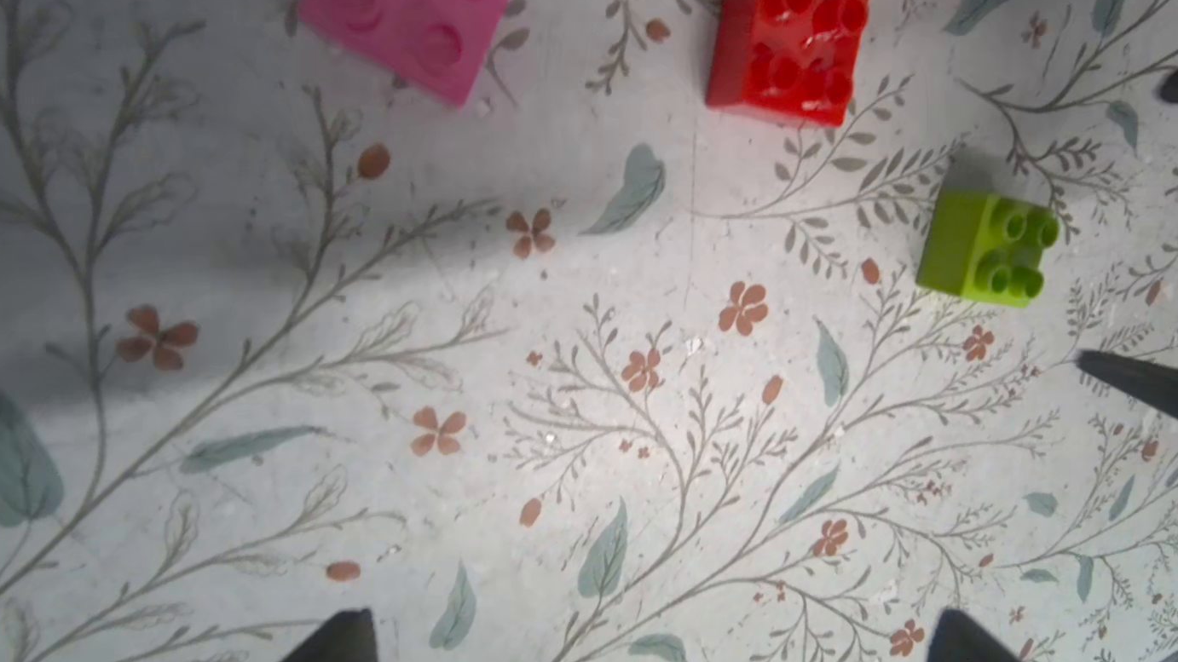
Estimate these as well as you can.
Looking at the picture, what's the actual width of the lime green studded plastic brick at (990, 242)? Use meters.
0.035 meters
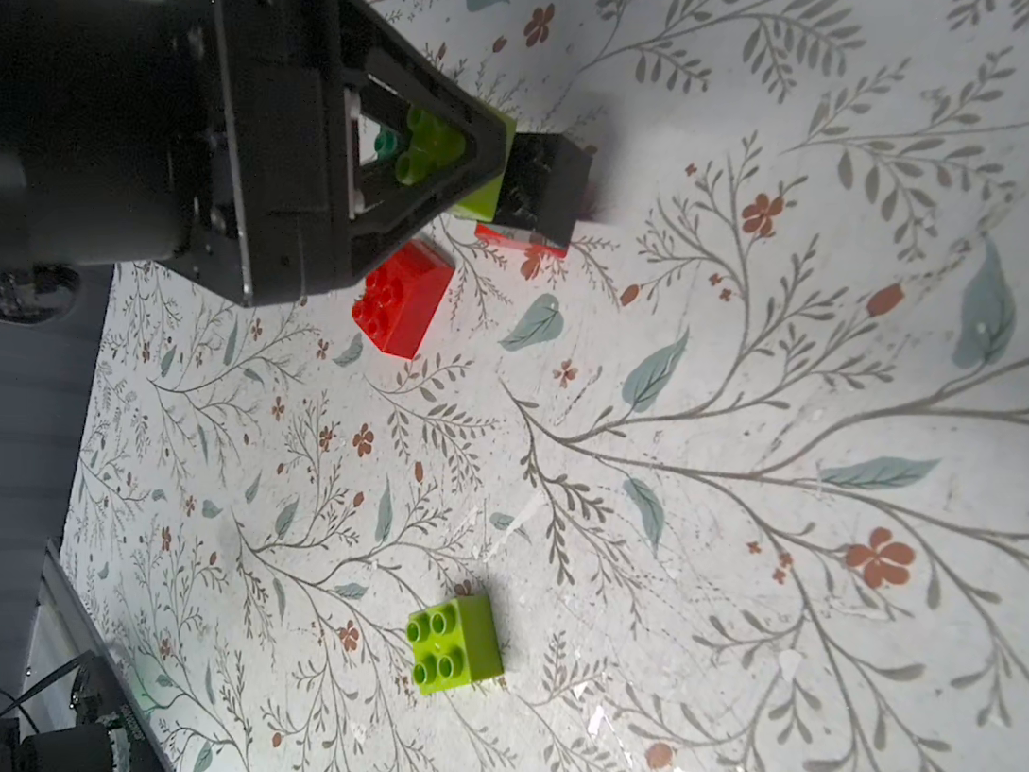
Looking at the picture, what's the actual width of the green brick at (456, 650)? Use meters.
0.037 meters
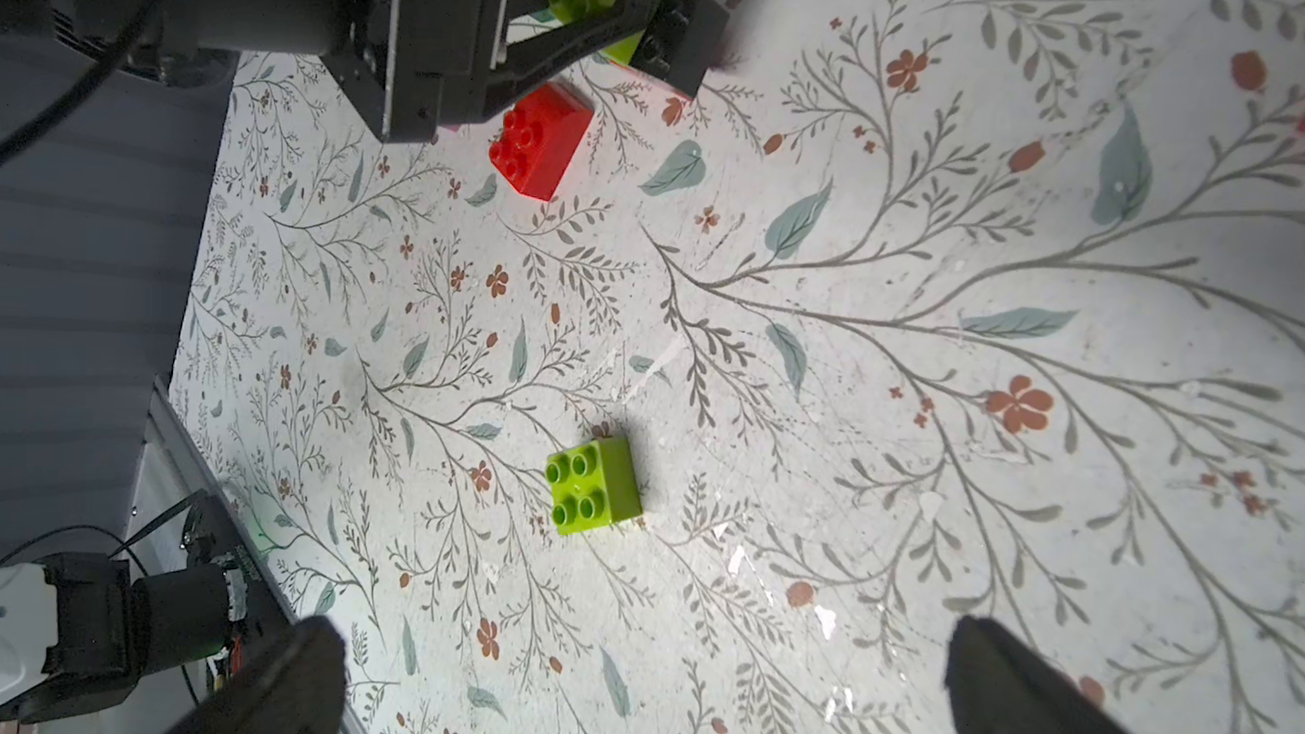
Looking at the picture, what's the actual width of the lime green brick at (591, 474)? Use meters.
0.036 meters
